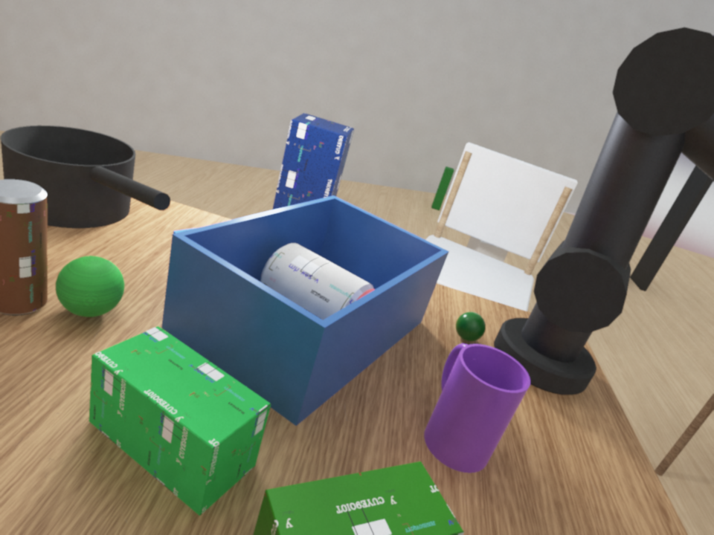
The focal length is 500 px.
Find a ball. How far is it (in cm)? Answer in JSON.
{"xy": [90, 286], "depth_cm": 51.2}
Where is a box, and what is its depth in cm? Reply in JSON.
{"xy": [177, 415], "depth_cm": 36.5}
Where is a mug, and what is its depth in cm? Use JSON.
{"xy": [474, 406], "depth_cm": 46.1}
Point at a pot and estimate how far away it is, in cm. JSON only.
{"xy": [77, 183], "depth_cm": 67.4}
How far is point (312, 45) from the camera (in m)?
3.368
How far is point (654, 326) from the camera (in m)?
3.028
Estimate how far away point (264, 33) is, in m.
3.221
